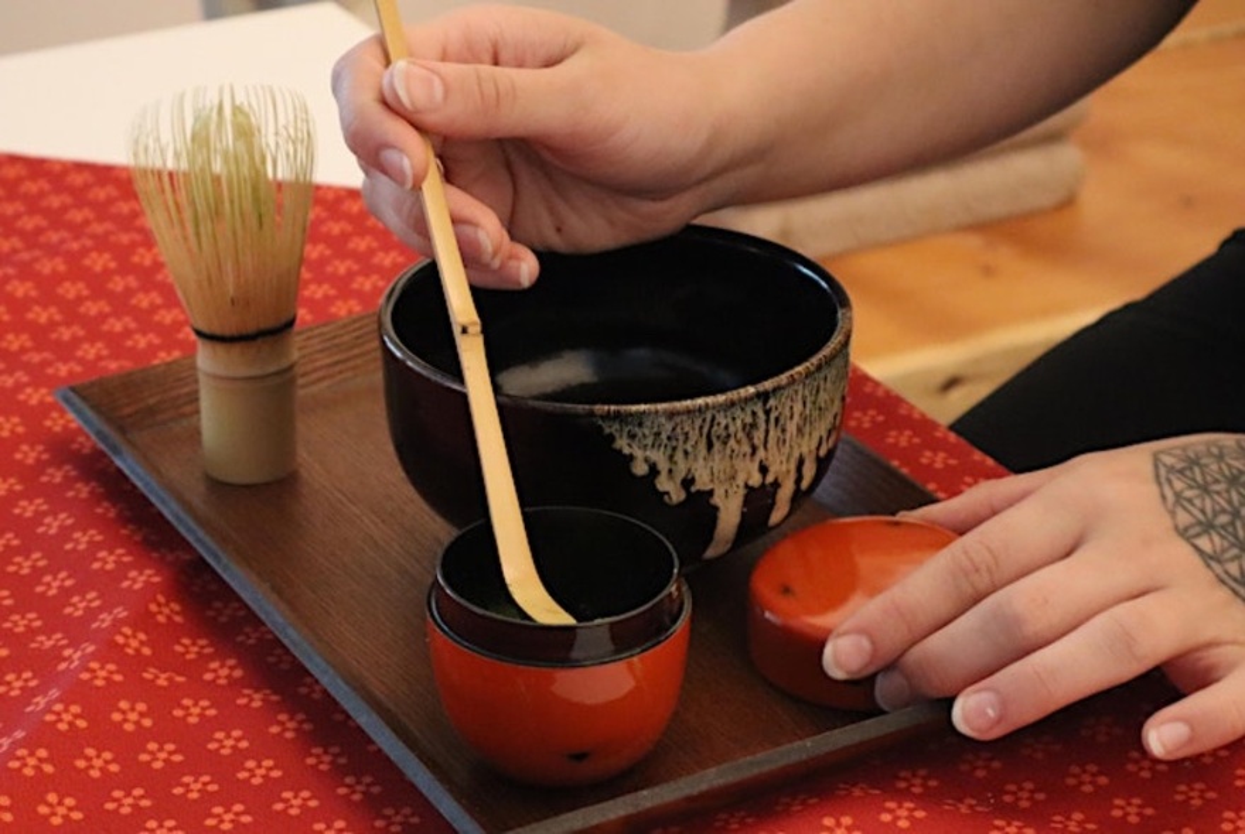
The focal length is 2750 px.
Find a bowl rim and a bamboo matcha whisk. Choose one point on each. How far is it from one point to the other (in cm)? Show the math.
Bowl rim: at (650, 406), depth ≈ 68.1 cm
Bamboo matcha whisk: at (232, 256), depth ≈ 74.7 cm
Difference in the image plane ≈ 12.0 cm
Depth difference = 74.7 − 68.1 = 6.6 cm
Distance = √(difference in the image plane² + depth difference²) = √(12.0² + 6.6²) = 13.7 cm
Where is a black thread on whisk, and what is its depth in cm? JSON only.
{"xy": [245, 335], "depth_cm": 76.5}
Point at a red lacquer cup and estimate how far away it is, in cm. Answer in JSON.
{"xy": [560, 666], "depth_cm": 62.5}
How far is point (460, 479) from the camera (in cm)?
70.7
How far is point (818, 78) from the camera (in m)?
0.84
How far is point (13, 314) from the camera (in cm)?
89.1
